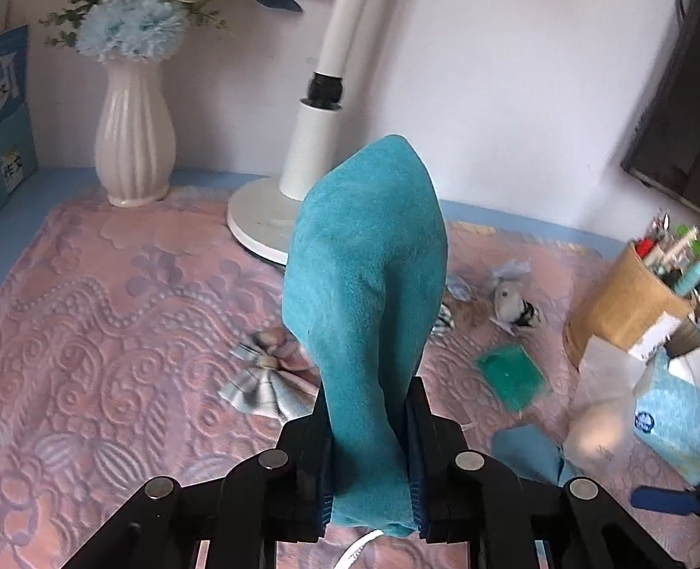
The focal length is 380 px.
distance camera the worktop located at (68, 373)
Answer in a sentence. It's roughly 19.5 cm from the lens.
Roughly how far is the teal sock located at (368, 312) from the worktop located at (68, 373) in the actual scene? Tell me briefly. Best guess: 22.6 cm.
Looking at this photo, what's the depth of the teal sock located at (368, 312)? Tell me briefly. 8.8 cm from the camera.
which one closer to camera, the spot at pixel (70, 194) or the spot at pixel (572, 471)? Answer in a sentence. The spot at pixel (572, 471) is nearer.
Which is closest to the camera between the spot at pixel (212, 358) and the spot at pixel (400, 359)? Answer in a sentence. The spot at pixel (400, 359) sits closer.
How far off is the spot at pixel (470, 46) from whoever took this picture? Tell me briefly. Maybe 34.9 cm.
